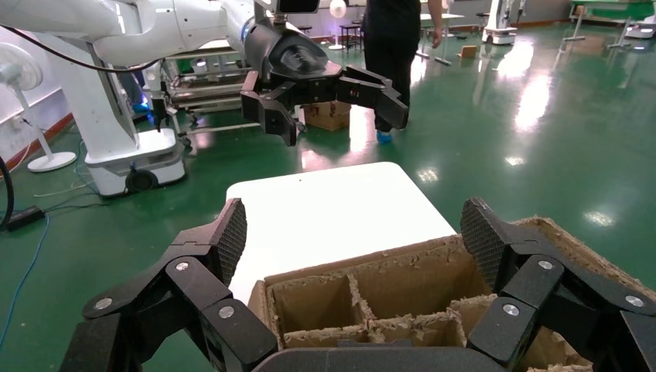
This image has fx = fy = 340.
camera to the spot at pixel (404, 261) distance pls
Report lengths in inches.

16.0 in.

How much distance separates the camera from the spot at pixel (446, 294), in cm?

45.1 cm.

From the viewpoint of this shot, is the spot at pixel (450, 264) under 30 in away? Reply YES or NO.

YES.

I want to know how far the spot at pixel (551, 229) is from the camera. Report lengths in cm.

43.3 cm.

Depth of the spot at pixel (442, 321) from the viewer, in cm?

33.3 cm.

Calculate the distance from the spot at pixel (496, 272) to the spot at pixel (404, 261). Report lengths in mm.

295 mm.

